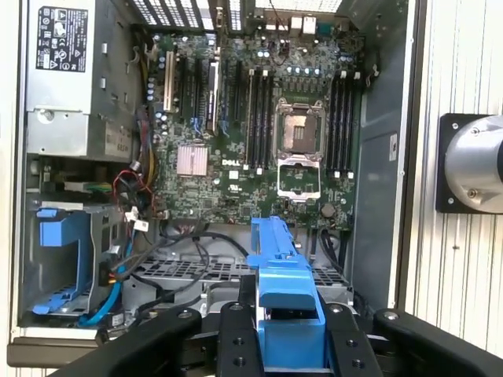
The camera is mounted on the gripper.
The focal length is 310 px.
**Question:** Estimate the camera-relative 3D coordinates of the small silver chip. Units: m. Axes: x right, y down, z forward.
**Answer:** [-0.089, -0.050, 0.455]

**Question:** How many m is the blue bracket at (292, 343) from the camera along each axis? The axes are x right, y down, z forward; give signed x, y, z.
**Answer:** [0.012, 0.047, 0.095]

